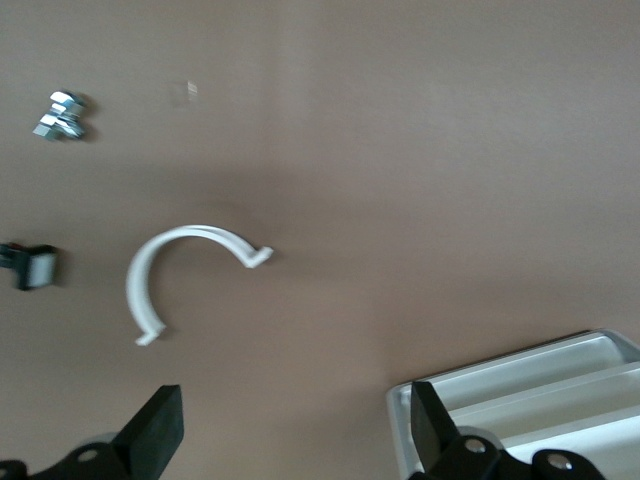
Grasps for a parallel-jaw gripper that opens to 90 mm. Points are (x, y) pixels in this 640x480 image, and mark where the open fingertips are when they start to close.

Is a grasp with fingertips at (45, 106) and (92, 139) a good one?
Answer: Yes

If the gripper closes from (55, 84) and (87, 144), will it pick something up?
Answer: Yes

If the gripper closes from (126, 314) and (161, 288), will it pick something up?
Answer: Yes

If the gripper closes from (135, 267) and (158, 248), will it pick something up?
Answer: No

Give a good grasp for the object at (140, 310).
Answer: [[152, 229], [170, 250]]

